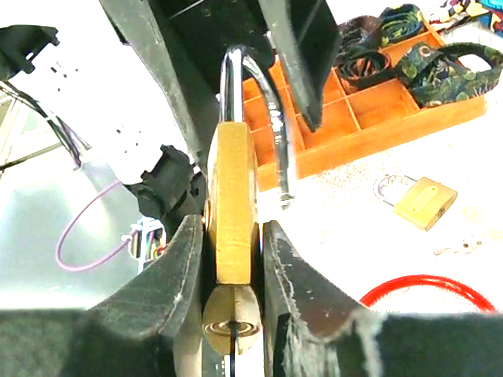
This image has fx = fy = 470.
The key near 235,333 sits 11.7 cm from the camera.
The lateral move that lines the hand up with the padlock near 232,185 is 0.1 cm left.
